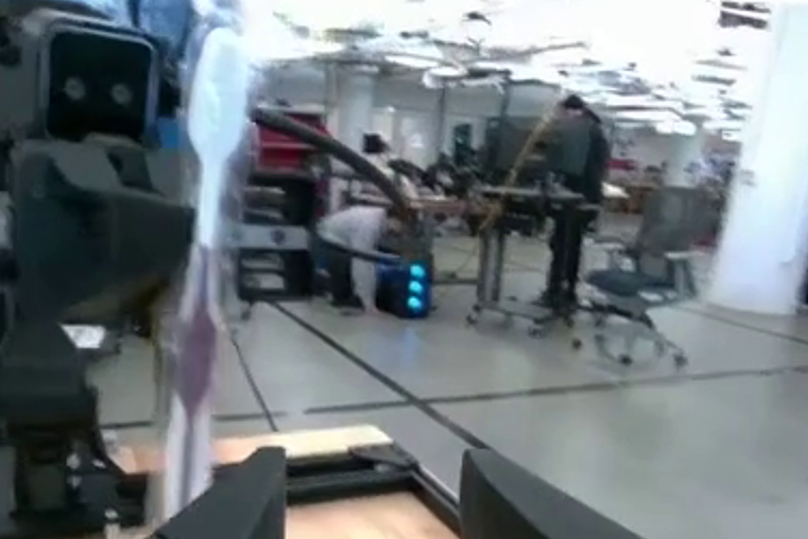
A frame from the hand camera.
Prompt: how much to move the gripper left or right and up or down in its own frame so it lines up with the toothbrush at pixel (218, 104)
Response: Move 1.3 in left and 2.1 in up.

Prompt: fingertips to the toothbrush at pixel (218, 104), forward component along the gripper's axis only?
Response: The toothbrush at pixel (218, 104): 3.3 in.

